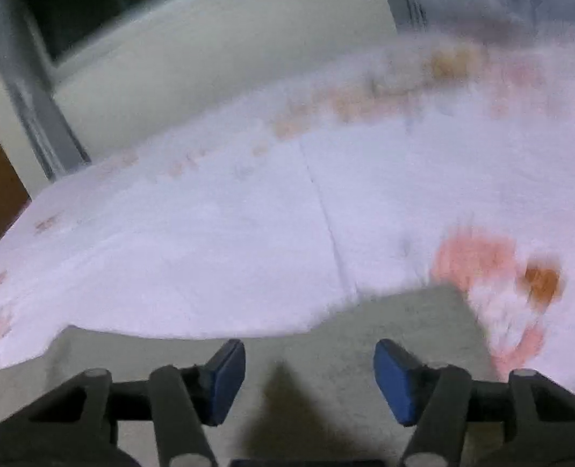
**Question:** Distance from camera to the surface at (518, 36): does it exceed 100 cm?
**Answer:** Nope.

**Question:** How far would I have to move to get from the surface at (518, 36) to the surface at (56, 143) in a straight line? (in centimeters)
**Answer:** It comes to 169.7 cm.

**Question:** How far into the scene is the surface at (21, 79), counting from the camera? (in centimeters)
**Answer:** The depth is 133.7 cm.

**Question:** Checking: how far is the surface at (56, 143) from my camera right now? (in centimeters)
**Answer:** That's 149.7 cm.

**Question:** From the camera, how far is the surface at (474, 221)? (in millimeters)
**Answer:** 253 mm or so.

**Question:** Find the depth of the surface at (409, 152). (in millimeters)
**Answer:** Estimated at 378 mm.

